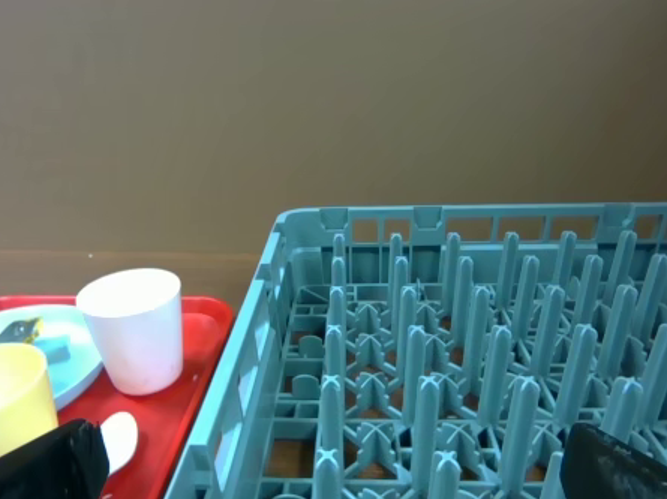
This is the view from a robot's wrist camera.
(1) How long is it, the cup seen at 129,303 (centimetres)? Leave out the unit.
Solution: 9.8
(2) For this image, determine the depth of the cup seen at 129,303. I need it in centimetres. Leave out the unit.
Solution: 37.2
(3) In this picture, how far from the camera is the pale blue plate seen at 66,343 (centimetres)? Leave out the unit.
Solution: 42.0
